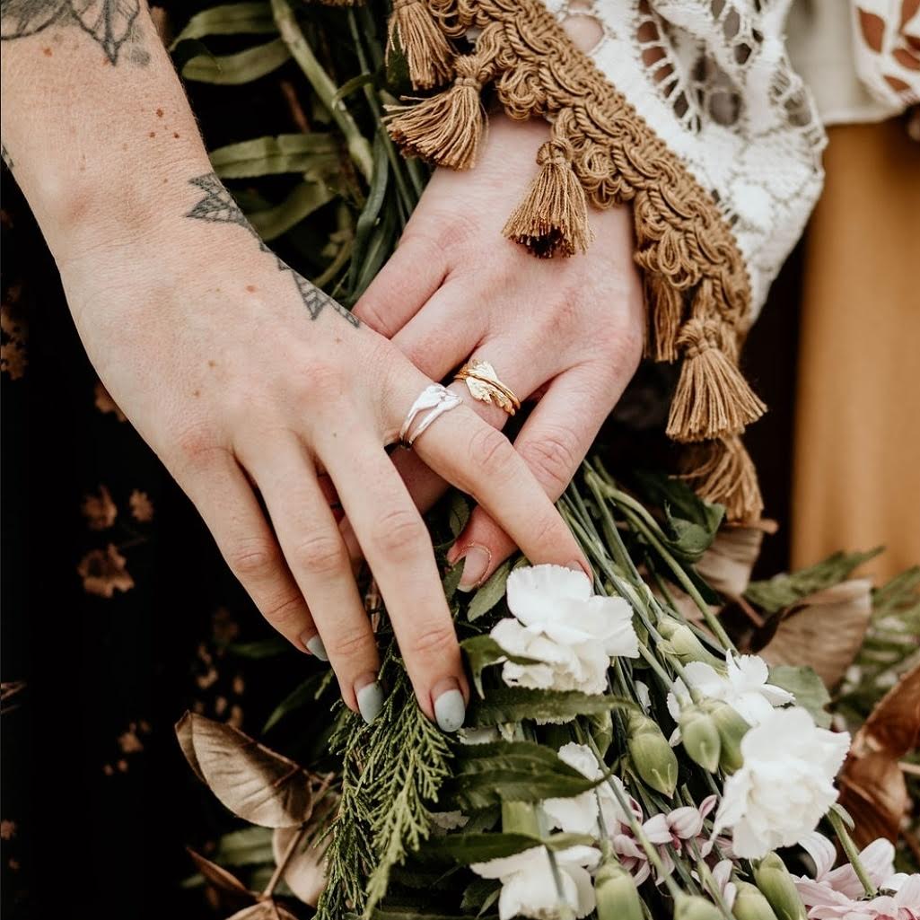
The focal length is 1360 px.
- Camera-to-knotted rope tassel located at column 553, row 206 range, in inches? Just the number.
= 16.8
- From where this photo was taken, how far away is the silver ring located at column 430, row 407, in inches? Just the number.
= 15.5
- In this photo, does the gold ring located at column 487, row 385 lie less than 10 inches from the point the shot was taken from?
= no
